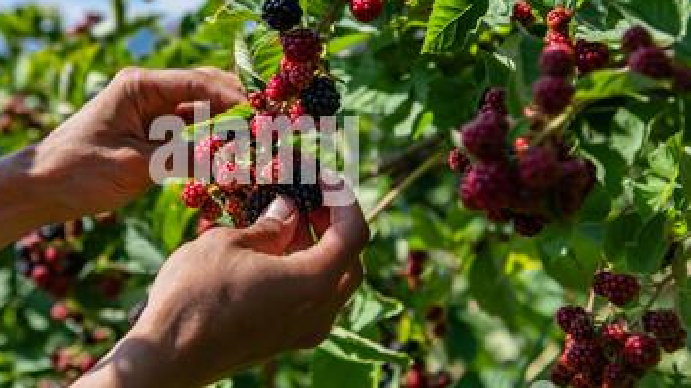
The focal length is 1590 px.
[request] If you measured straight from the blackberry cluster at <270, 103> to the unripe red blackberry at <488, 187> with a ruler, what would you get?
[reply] 178 millimetres
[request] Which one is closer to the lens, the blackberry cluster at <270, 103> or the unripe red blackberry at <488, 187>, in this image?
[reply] the unripe red blackberry
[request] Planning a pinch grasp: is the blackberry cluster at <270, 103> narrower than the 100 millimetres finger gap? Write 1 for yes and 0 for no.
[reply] 1
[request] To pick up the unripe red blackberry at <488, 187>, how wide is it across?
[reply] 21 millimetres
